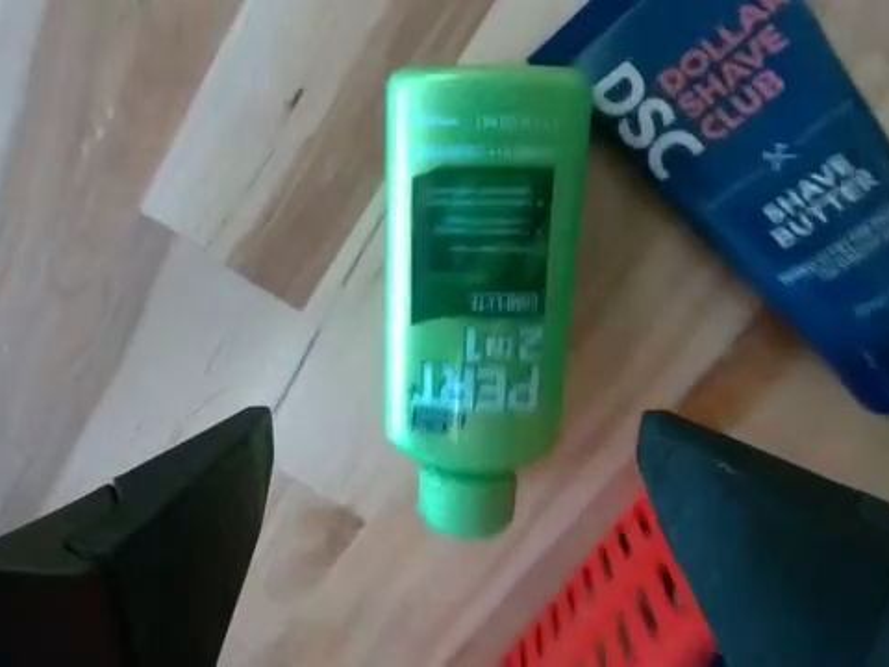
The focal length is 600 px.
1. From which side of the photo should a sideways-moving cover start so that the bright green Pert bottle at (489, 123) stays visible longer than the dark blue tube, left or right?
Right
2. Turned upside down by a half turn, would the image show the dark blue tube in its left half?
Yes
